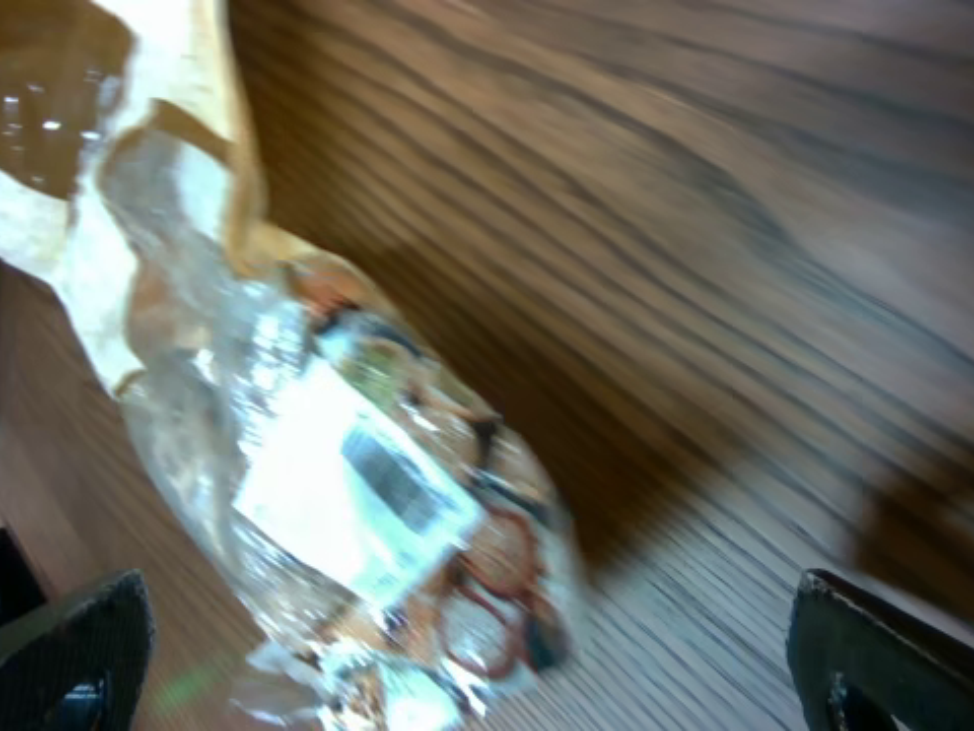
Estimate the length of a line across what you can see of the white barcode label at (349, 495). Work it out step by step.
Real span ≈ 4.3 cm
Edges: (271, 426), (432, 569)
Apparent span = √((432 − 271)² + (569 − 426)²) = 215 px
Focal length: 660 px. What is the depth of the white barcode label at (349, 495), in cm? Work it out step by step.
Distance from the camera = focal length × real span ÷ apparent span = 660 × 4.3 ÷ 215 = 13.2 cm
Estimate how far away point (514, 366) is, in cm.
13.7
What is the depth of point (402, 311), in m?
0.154
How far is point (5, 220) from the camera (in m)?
0.202
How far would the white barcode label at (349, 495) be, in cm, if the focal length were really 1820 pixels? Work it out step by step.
Distance from the camera = focal length × real span ÷ apparent span = 1820 × 4.3 ÷ 215 = 36.4 cm
